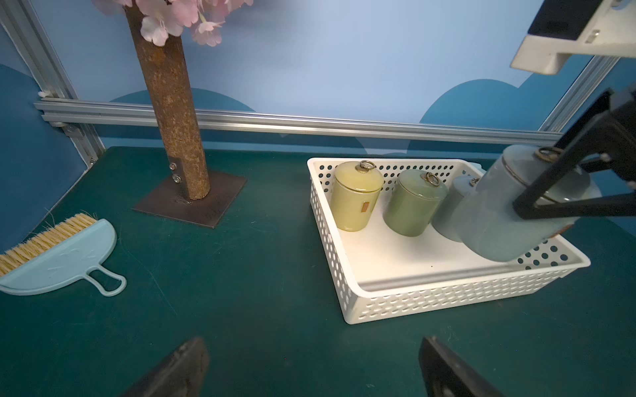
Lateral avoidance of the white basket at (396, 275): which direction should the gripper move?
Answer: left
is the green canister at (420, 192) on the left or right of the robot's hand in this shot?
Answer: right
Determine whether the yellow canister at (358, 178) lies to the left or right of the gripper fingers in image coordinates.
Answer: right
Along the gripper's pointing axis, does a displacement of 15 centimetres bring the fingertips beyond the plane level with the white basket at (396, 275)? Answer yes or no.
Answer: no
